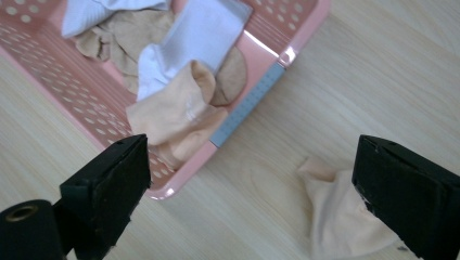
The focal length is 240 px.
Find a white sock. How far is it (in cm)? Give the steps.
Pixel: (205, 31)
Edge pixels: (169, 31), (215, 73)
Apparent size = sqrt((215 - 169)^2 + (73 - 31)^2) = 62 px
True size ≈ 6.6 cm
Distance = focal length * true size / apparent size = 240 * 6.6 / 62 = 25.5 cm
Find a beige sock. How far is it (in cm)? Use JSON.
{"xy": [350, 234], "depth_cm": 24.0}
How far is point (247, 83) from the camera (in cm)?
25.8
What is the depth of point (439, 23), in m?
0.242
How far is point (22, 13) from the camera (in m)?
0.272
